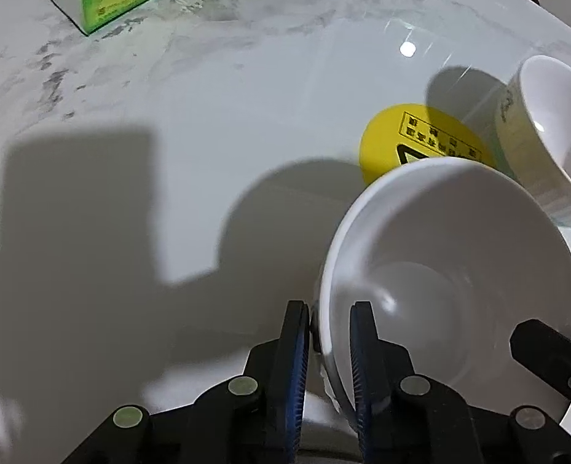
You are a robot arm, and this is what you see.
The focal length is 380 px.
point-to-point distance pixel 60,452–the round marble table located at 148,143 (metres) = 0.159
deeper of the round marble table located at 148,143 and pixel 338,34 = pixel 338,34
pixel 87,346 z-depth (metres) = 0.149
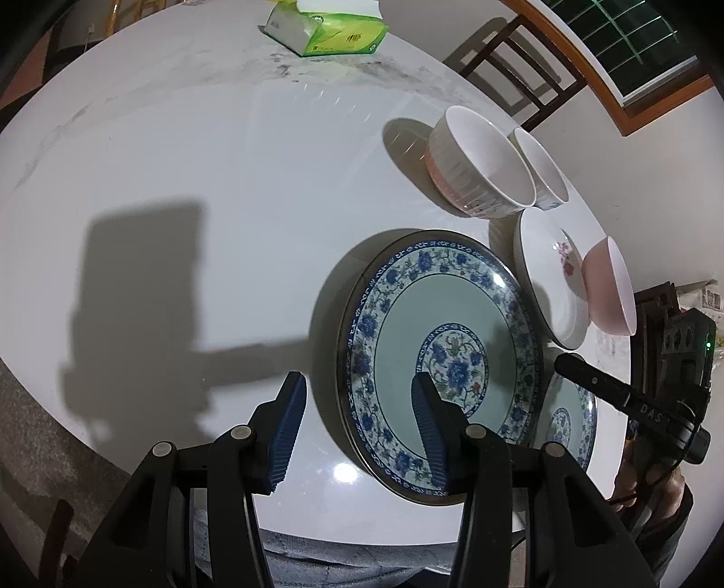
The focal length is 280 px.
point-to-point distance the rose-printed white plate located at 549,284–the white bench located at 190,180 (metres) = 0.385
deeper of pixel 332,139 and the rose-printed white plate located at 549,284 = rose-printed white plate located at 549,284
pixel 288,347 z-depth (metres) = 0.153
